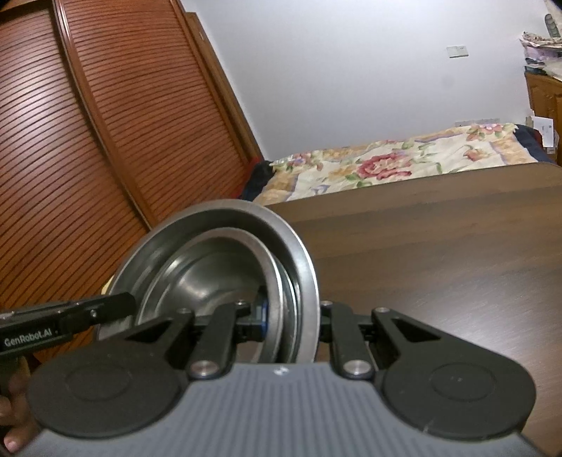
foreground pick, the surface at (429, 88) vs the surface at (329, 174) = surface at (329, 174)
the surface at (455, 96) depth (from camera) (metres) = 1.50
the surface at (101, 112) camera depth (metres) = 0.72
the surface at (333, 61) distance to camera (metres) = 1.74
